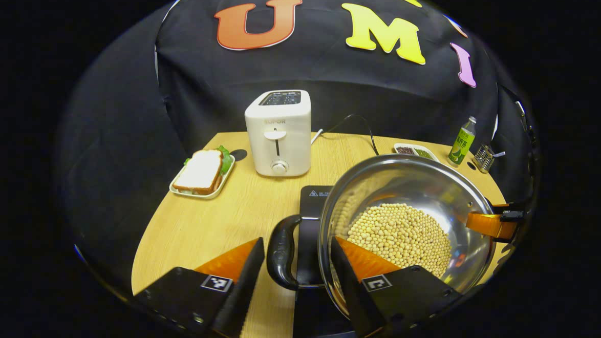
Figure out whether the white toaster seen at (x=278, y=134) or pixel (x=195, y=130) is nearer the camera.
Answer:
Between pixel (x=195, y=130) and the white toaster seen at (x=278, y=134), the one that comes first in depth is the white toaster seen at (x=278, y=134).
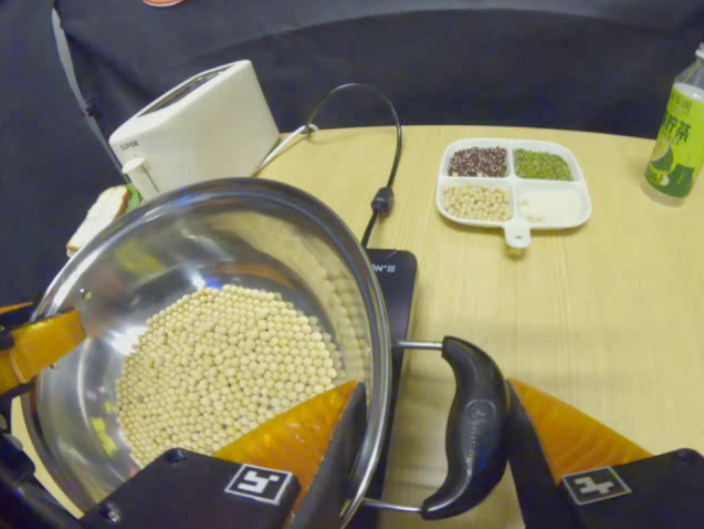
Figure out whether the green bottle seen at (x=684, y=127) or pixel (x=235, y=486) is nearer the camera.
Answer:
Between pixel (x=235, y=486) and the green bottle seen at (x=684, y=127), the one that comes first in depth is pixel (x=235, y=486).
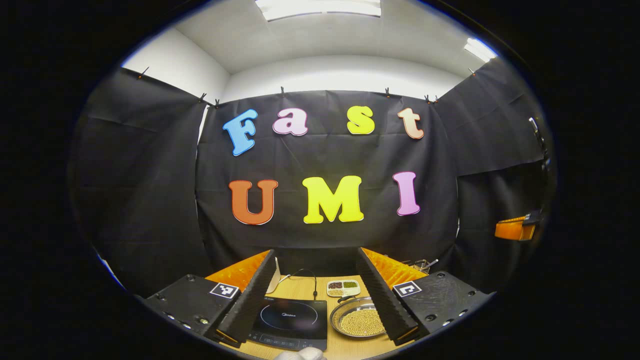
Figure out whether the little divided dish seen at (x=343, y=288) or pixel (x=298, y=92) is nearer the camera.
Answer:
Between pixel (x=298, y=92) and the little divided dish seen at (x=343, y=288), the one that comes first in depth is the little divided dish seen at (x=343, y=288).
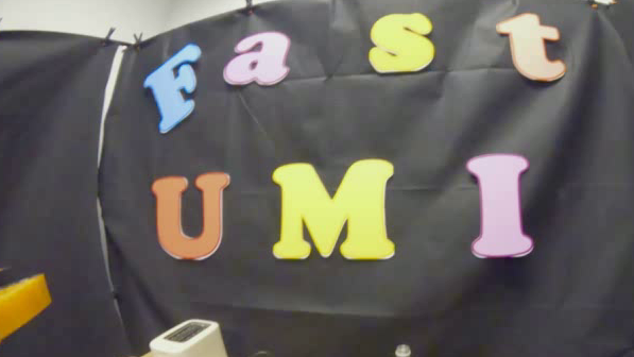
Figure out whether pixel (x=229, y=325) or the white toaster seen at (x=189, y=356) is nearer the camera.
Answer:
Between the white toaster seen at (x=189, y=356) and pixel (x=229, y=325), the one that comes first in depth is the white toaster seen at (x=189, y=356).
